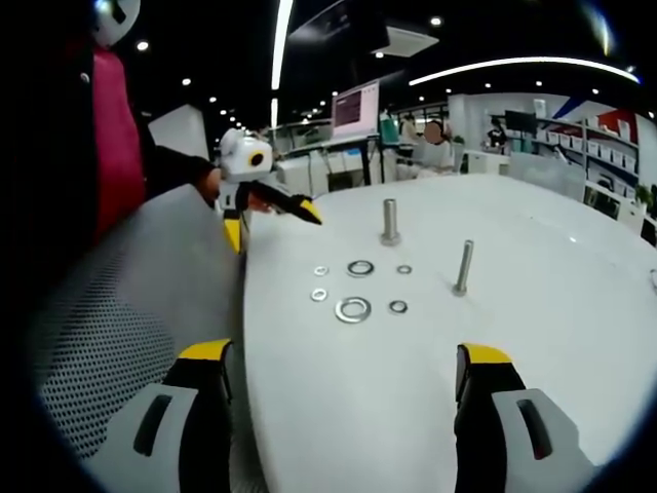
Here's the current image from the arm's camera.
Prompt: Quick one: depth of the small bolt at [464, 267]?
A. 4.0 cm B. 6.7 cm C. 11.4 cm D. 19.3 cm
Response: D. 19.3 cm

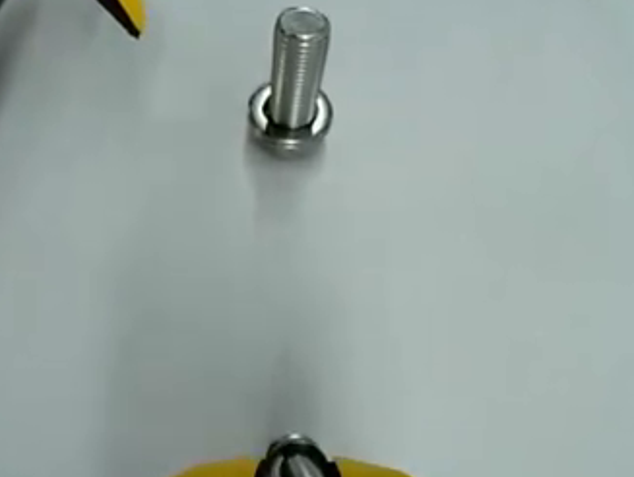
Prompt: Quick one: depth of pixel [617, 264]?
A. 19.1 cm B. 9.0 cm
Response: A. 19.1 cm

